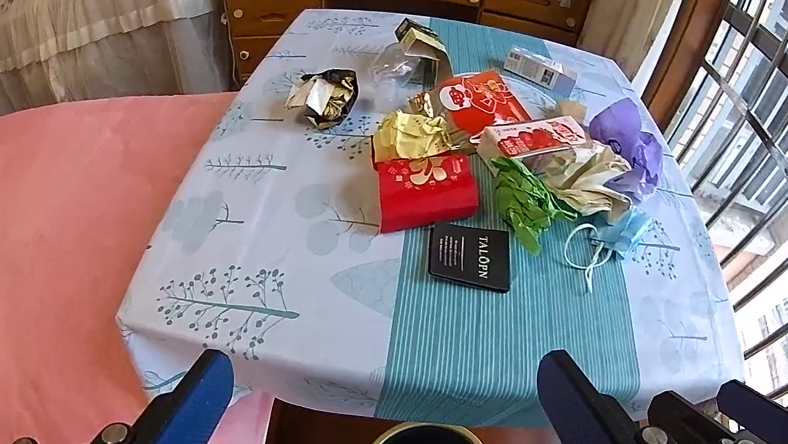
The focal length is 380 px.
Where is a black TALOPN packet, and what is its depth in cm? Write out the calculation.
Position in the image: (470, 257)
Edge pixels: (428, 252), (510, 263)
Apparent span = √((510 - 428)² + (263 - 252)²) = 83 px
Actual span ≈ 7.4 cm
Depth = focal length · actual span / apparent span = 380 · 7.4 / 83 = 33.9 cm
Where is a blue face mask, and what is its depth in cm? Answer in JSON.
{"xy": [619, 232], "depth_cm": 34.2}
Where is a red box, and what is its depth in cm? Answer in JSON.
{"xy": [425, 193], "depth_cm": 33.9}
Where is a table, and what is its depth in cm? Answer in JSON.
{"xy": [271, 299], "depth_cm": 30.3}
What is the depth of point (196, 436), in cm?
8.7
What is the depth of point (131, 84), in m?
1.139
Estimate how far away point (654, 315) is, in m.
0.310
